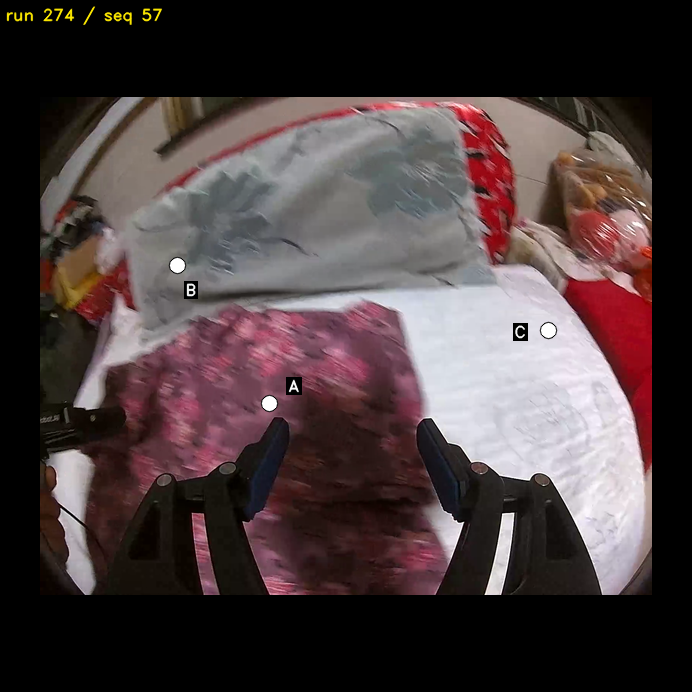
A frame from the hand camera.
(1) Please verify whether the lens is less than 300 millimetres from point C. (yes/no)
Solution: Yes.
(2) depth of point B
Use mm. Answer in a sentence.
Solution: The distance from the camera to point B is 265 millimetres.
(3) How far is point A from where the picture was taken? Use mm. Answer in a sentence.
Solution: Looking through the camera, point A is about 190 millimetres away.
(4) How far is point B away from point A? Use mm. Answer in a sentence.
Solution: The vector from point B to point A has a length of 274 millimetres.
